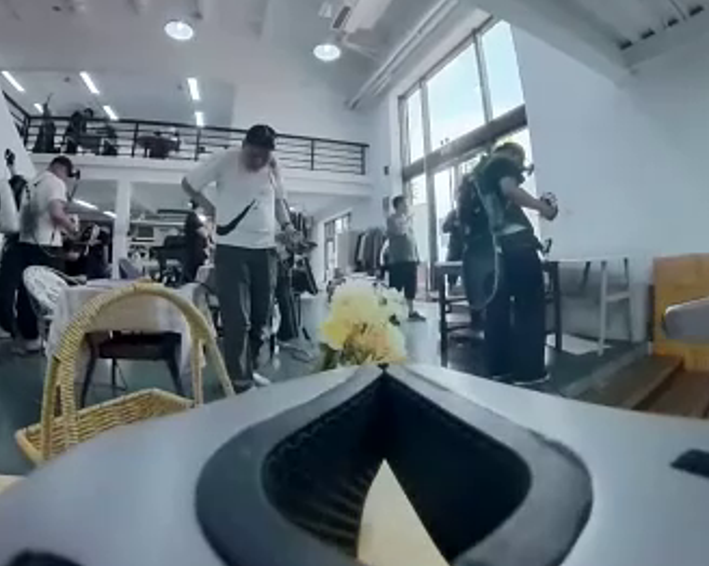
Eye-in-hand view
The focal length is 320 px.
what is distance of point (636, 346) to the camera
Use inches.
Looks like 84.7 inches.

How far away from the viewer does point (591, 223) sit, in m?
About 2.593 metres.

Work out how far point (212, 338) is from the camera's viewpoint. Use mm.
About 286 millimetres.

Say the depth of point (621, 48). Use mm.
I'd estimate 1841 millimetres.

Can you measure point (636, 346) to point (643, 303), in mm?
It's about 377 millimetres.

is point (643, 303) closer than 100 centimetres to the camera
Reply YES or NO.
NO.

